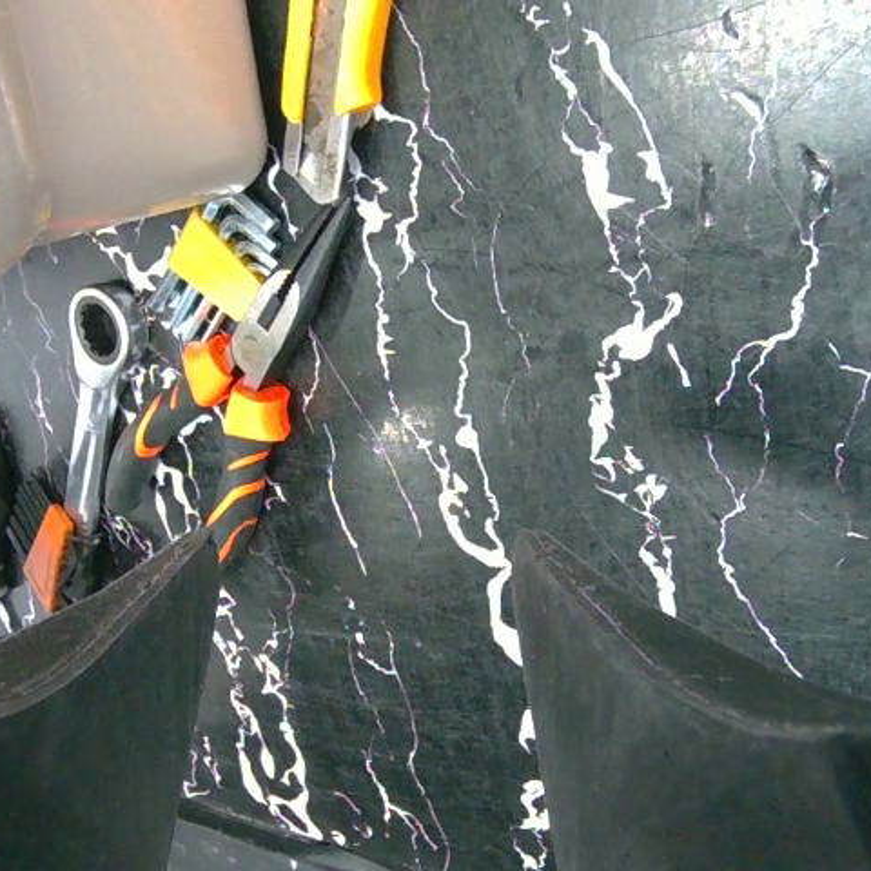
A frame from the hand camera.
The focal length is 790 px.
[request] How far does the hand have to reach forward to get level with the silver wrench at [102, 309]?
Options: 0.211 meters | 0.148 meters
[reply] 0.148 meters
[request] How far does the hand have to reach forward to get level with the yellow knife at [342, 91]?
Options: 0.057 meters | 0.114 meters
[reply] 0.114 meters
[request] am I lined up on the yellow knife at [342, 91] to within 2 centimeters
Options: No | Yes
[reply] No
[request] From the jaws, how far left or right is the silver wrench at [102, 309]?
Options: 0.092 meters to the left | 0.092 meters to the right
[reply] 0.092 meters to the left
